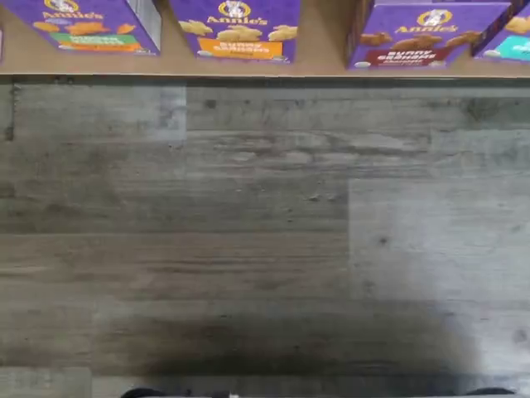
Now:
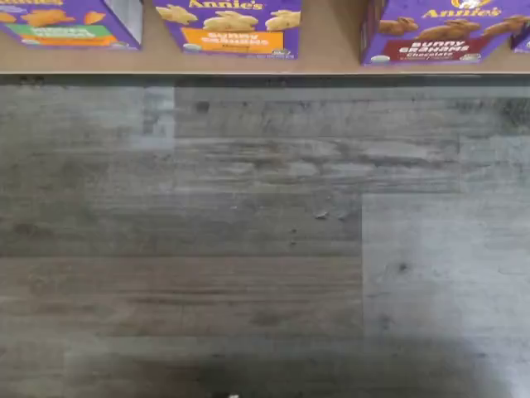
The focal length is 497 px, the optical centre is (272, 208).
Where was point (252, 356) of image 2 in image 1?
[255, 317]
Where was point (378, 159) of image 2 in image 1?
[362, 149]
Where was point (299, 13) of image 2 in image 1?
[296, 28]
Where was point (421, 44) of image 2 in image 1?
[395, 53]
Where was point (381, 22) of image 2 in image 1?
[362, 36]
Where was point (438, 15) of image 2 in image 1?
[408, 30]
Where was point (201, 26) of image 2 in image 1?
[215, 37]
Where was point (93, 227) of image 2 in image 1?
[116, 207]
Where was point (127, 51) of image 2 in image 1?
[148, 56]
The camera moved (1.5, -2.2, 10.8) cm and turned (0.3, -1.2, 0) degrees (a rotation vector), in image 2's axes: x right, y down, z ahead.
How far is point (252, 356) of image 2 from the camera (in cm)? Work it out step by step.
Same point in image 1: (255, 317)
Lens distortion: small
Without the rotation = (255, 317) rotated by (-0.3, 1.2, 0) degrees = (265, 320)
Parallax in y = 320 - 356 = -36 px
Pixels from centre = 320 - 208 = 112 px
Depth = (focal length * move down - pixels from centre * move ahead) / parallax = (497 * (-2.2) - 112 * 10.8) / (-36) = (-1093.4 - 1209.6) / (-36) = -2303 / (-36) = 64.0 cm
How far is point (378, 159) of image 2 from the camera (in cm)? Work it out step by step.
Same point in image 1: (362, 149)
Lens distortion: small
Without the rotation = (362, 149) rotated by (-0.3, 1.2, 0) degrees = (373, 151)
Parallax in y = 151 - 159 = -8 px, too small to triangulate
Depth: about 65.0 cm
